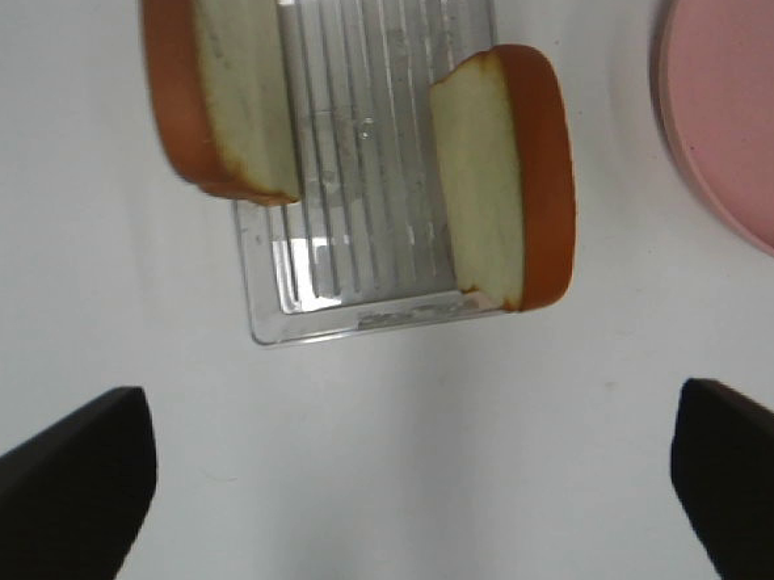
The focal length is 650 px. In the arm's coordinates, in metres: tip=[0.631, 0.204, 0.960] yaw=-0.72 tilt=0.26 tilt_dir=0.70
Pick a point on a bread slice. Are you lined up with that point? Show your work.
Bread slice: pixel (499, 109)
Where the gripper would land: (388, 270)
Gap right in the image ≈ 0.034 m
Gap up in the image ≈ 0.071 m
Image right, in the arm's axes = (cos(yaw), sin(yaw)) = (cos(-0.72), sin(-0.72)) = (0.752, -0.659)
Image up, in the arm's axes = (-sin(yaw), cos(yaw)) = (0.659, 0.752)
Move = gap right × image right + gap up × image up = 0.034 × (0.752, -0.659) + 0.071 × (0.659, 0.752) = (0.072, 0.031) m
Target = tip + move = (0.631, 0.204) + (0.072, 0.031) = (0.703, 0.235) m
Length of the move = √(0.072² + 0.031²) = 0.078 m
Lined up (within 0.02 m)? 0.078 ≥ 0.02, so no
